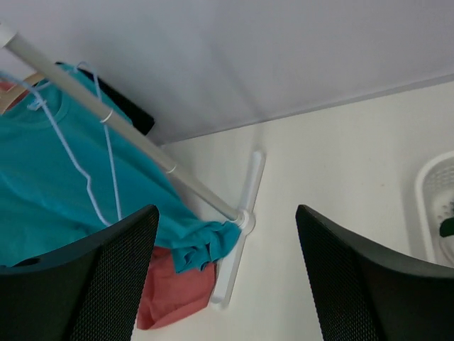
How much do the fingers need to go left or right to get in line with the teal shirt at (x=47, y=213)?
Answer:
29.5 cm to the left
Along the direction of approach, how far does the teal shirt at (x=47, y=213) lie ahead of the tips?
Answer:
about 14.8 cm
